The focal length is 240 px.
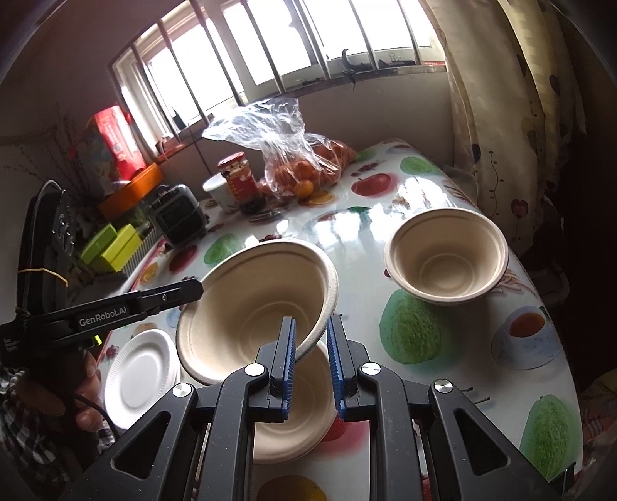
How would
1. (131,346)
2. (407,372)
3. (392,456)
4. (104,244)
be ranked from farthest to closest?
(104,244), (131,346), (407,372), (392,456)

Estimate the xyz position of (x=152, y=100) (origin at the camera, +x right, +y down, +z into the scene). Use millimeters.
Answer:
(-625, -652, 632)

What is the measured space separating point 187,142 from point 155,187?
0.20 meters

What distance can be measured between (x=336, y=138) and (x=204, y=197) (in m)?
0.52

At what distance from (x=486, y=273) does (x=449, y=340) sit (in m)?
0.08

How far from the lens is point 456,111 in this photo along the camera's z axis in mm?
458

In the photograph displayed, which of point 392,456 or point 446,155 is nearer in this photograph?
point 392,456

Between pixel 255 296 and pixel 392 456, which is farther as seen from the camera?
pixel 255 296

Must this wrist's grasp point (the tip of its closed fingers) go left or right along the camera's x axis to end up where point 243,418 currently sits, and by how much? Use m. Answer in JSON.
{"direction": "left", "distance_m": 0.020}

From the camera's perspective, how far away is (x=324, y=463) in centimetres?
14.7

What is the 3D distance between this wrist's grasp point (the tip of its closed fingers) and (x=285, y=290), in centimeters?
7.6

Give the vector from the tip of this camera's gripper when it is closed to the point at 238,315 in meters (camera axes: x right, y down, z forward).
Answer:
(-0.062, 0.011, 0.071)

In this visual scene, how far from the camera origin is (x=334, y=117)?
1.921 ft

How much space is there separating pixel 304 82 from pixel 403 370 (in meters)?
0.74

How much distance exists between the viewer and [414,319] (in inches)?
8.69

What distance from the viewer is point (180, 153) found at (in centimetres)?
70.3

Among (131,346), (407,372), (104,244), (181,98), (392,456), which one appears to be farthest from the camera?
(181,98)

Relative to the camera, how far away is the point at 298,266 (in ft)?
0.62

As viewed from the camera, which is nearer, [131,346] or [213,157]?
[131,346]

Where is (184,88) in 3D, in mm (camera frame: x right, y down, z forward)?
(-423, -597, 571)

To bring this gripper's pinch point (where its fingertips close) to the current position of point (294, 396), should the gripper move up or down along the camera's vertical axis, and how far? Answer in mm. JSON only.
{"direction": "down", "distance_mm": 94}

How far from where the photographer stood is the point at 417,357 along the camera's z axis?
192mm

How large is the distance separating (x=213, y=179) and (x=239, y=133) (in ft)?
0.47

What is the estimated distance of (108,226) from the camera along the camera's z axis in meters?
0.54

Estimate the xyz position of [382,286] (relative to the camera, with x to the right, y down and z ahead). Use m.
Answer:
(0.086, 0.028, 0.264)

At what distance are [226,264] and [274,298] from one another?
0.172 feet

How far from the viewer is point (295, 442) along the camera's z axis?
6.30 inches
